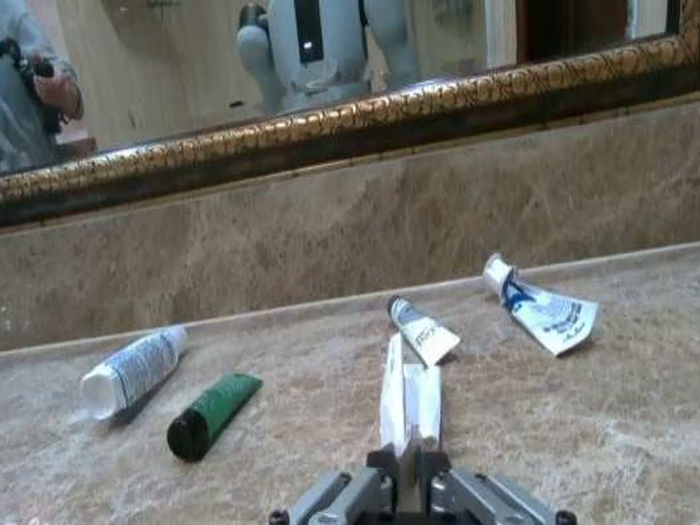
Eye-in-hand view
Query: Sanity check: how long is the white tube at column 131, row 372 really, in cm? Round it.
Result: About 13 centimetres.
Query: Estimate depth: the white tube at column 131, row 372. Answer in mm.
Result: Close to 385 millimetres.
